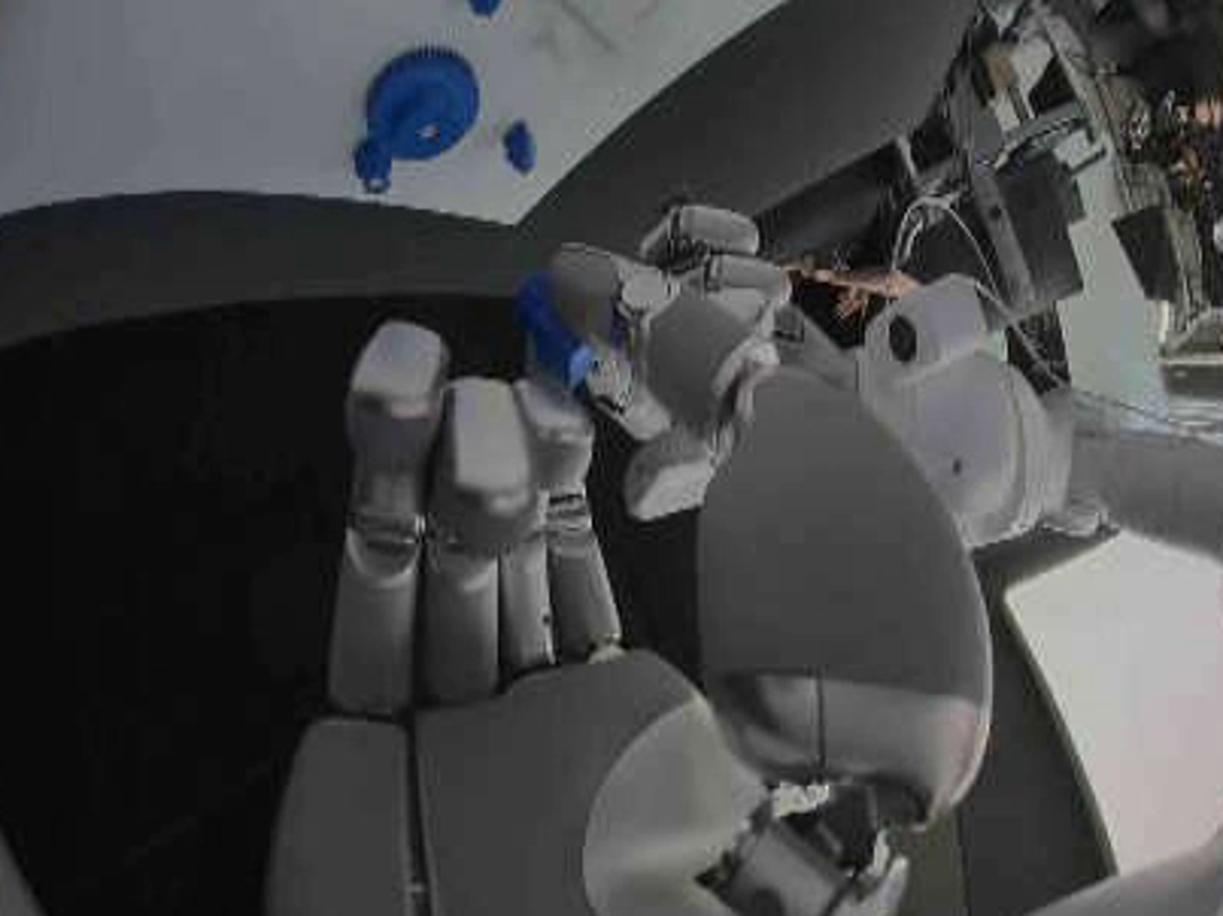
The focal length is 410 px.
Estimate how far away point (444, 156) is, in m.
0.229
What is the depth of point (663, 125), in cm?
31.2
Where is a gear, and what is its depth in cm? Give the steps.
Position in the image: (414, 104)
Opposite edges: (423, 50), (423, 156)
Apparent size = 156 - 50 = 106 px
Physical size ≈ 4.6 cm
Depth = focal length * physical size / apparent size = 410 * 4.6 / 106 = 17.8 cm
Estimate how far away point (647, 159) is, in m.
0.355
